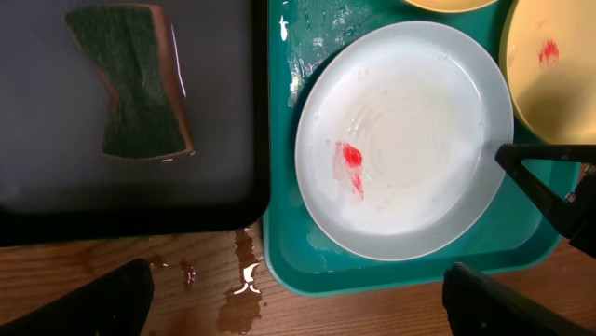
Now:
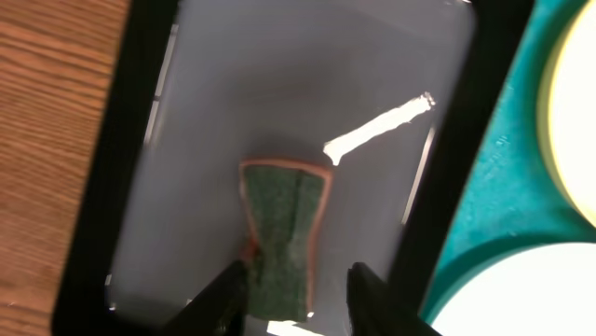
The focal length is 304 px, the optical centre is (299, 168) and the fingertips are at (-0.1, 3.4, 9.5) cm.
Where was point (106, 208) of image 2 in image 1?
out of view
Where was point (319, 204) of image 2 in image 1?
[157, 37]
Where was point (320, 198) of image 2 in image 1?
[154, 30]
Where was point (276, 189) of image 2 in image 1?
[102, 26]
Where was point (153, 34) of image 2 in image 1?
out of view
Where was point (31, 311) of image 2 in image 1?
out of view
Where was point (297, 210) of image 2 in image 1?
[133, 44]
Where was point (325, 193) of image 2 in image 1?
[158, 25]
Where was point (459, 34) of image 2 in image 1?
out of view
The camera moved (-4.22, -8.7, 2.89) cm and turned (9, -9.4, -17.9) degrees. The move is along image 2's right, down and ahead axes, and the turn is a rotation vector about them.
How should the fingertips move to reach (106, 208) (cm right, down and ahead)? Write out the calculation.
Same point in image 1: out of view, so can't triangulate
Depth ~ 17.2 cm
Right of the camera ~ -11.1 cm
Down from the camera ~ 2.3 cm
Offset = (right, down, depth) - fingertips = (-11.1, 2.3, 17.2) - (-0.1, 3.4, 9.5) = (-11.0, -1.1, 7.7) cm
Would closing now pinch that exact spot? no
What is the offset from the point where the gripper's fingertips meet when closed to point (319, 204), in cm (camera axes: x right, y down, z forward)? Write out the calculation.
Same point in image 1: (157, 37)
Lens distortion: small
With the camera's turn undone = (157, 37) rotated by (-9, 9.4, 17.9) degrees = (254, 69)
Disparity in y = 69 - 204 = -135 px
Pixels from centre = 69 - 168 = -99 px
Depth = (focal length * move down - pixels from centre * move ahead) / disparity = (304 * (-8.7) - (-99) * 2.89) / (-135) = (-2644.8 - (-286.11)) / (-135) = -2358.69 / (-135) = 17.5 cm
Right of the camera = (x - centre x) * depth / focal length = (319 - 299) * 17.5 / 304 = 1.2 cm
Down from the camera = (y - centre y) * depth / focal length = (204 - 168) * 17.5 / 304 = 2.1 cm
Offset = (right, down, depth) - fingertips = (1.2, 2.1, 17.5) - (-0.1, 3.4, 9.5) = (1.3, -1.3, 8.0) cm
Would closing now pinch that exact spot? no
